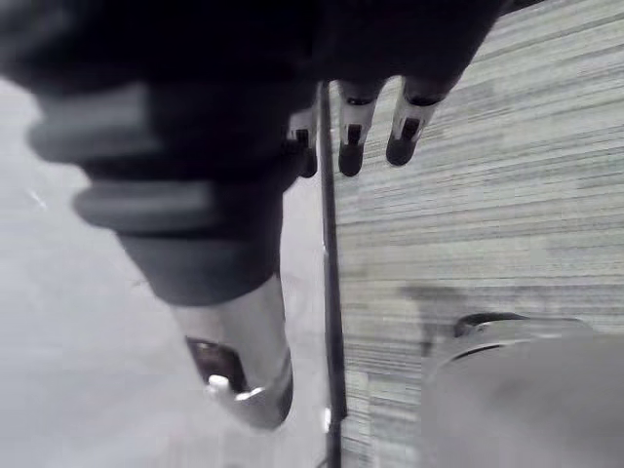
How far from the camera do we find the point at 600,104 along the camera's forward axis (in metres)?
0.515

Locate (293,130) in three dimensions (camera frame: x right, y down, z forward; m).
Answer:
(-0.004, -0.045, 0.115)

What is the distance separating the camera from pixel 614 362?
12.1 cm

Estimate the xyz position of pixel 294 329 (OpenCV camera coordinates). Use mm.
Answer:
(-18, 165, 572)

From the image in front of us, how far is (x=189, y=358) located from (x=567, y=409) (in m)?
0.357

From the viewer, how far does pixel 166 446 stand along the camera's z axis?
317 mm

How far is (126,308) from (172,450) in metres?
0.167

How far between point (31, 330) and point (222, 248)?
27.4cm

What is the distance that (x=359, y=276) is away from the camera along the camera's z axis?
0.716m

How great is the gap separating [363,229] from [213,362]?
0.671 meters

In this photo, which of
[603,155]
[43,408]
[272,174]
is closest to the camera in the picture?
[272,174]

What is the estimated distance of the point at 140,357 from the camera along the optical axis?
1.014 feet

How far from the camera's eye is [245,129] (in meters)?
0.053

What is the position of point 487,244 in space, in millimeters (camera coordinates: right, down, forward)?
(362, -1, 576)

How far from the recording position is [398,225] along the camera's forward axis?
0.679m

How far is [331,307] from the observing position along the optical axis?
0.717m

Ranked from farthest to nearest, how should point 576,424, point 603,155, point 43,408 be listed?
point 603,155 > point 43,408 > point 576,424

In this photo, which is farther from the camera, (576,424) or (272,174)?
(576,424)

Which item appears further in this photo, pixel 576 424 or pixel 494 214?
pixel 494 214

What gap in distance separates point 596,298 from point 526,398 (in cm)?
53.5

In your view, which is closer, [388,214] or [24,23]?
[24,23]

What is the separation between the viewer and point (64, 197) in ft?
0.886

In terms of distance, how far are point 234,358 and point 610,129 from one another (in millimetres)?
740
